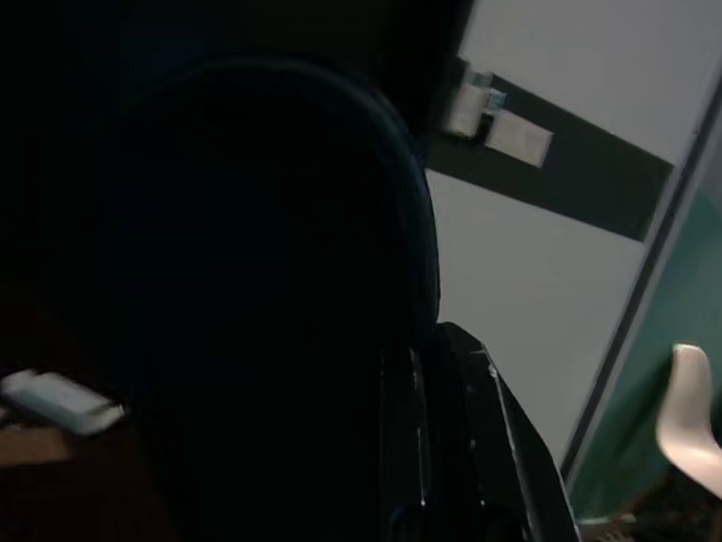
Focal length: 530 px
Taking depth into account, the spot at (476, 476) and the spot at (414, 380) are 0.8 inches apart.
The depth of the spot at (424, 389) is 3.3 inches.
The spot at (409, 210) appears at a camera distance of 3.4 inches.
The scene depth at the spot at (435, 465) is 2.9 inches.
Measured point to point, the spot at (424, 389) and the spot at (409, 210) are 1.1 inches apart.
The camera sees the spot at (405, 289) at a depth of 3.6 inches.
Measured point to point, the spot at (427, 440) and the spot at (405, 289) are 1.1 inches apart.
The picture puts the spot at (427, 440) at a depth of 2.9 inches.
